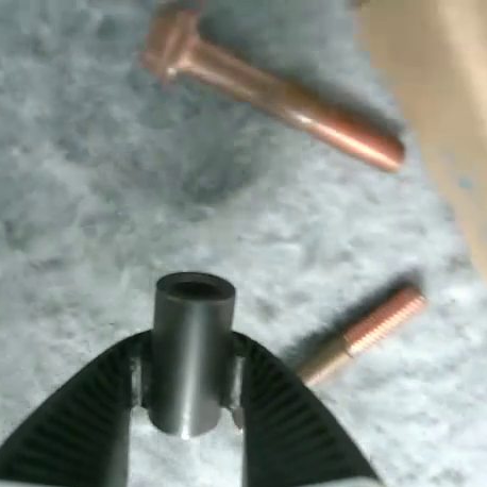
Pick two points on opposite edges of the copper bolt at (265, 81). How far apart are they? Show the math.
True span: about 6.1 cm
Edges: (149, 34), (369, 123)
Apparent span = sqrt((369 - 149)^2 + (123 - 34)^2) = 237 px
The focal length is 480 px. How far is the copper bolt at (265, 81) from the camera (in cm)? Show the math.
Distance from the camera = focal length * true span / apparent span = 480 * 6.1 / 237 = 12.4 cm
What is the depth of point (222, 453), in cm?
18.5
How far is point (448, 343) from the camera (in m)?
0.161
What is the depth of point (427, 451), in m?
0.182
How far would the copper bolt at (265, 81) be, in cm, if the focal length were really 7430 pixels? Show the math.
Distance from the camera = focal length * true span / apparent span = 7430 * 6.1 / 237 = 191.2 cm
